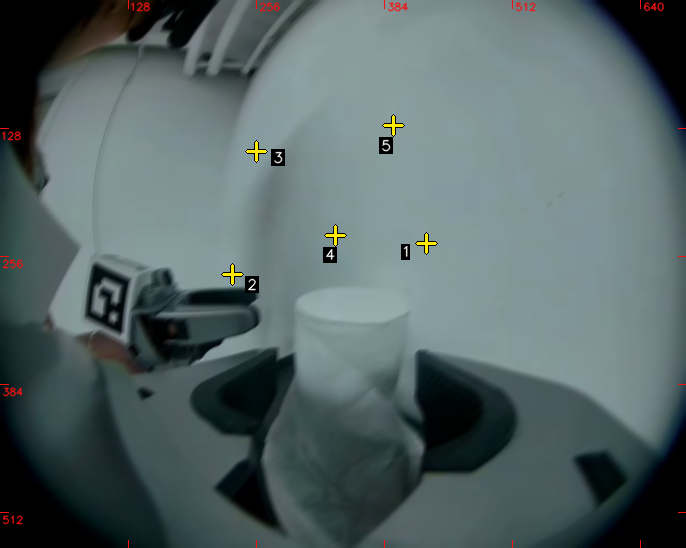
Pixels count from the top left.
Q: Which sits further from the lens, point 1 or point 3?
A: Point 3
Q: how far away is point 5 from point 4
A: 10.4 cm
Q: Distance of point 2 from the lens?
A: 48.3 cm
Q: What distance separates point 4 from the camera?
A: 14.7 cm
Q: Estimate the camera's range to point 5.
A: 9.7 cm
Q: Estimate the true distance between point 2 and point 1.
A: 58.0 cm
